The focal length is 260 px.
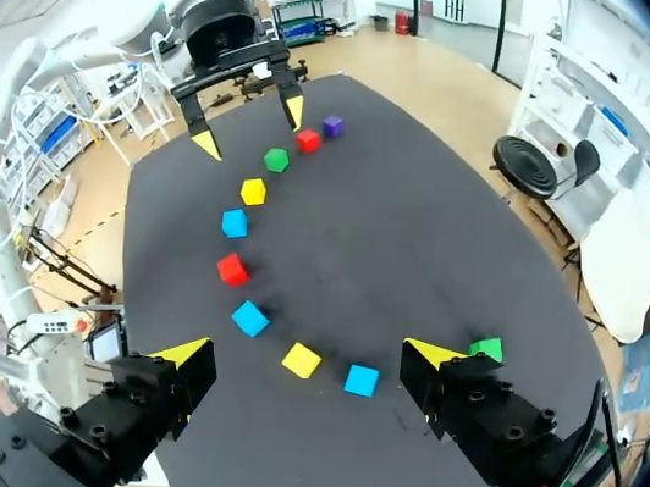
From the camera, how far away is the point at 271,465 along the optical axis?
216 mm

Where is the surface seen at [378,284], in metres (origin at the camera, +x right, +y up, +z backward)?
(0.069, -0.053, -0.327)

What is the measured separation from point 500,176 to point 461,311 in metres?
1.555

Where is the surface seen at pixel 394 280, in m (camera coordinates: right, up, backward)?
(0.090, -0.048, -0.328)

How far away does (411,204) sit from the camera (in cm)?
38.7

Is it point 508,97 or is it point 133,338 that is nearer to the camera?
point 133,338

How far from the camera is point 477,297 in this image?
0.983ft

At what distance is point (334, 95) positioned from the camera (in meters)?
0.583

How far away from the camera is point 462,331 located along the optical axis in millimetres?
280

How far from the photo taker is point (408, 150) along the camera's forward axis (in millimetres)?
451

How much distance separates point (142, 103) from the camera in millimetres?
2802

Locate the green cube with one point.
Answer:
(488, 350)

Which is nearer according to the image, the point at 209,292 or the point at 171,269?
the point at 209,292

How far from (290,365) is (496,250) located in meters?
0.330

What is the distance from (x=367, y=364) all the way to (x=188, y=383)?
24.5cm

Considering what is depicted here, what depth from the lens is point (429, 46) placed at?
2739 mm

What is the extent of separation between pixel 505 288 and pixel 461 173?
220 millimetres

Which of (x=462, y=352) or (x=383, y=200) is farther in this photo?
(x=383, y=200)
